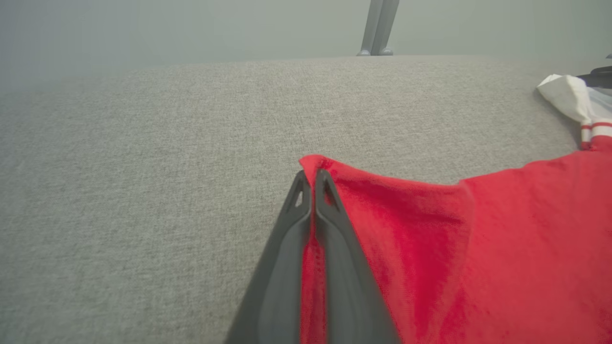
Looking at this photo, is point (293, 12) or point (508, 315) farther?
point (293, 12)

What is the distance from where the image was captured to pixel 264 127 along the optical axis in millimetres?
176

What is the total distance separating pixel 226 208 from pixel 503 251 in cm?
14.8

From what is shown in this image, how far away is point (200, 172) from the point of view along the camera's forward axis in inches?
5.76

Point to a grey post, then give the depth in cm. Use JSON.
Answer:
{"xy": [378, 26], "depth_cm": 55.5}

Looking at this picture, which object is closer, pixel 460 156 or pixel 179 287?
pixel 179 287

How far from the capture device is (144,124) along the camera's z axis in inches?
6.91

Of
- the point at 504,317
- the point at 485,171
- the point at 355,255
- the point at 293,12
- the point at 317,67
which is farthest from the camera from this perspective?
the point at 293,12

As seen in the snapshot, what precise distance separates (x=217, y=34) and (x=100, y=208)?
0.476 meters

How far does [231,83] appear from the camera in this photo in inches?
8.72

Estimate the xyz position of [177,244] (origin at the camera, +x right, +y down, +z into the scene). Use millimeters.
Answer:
(-66, 42, 116)

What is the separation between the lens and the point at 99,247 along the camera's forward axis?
0.113m

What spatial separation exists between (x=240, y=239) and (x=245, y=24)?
0.505 meters

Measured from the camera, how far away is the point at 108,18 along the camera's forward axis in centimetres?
42.7

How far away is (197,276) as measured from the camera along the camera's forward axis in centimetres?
10.7

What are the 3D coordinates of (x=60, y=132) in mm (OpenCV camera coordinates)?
(-191, -23, 170)

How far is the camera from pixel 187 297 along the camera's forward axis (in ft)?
0.332

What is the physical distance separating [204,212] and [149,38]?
1.695 feet
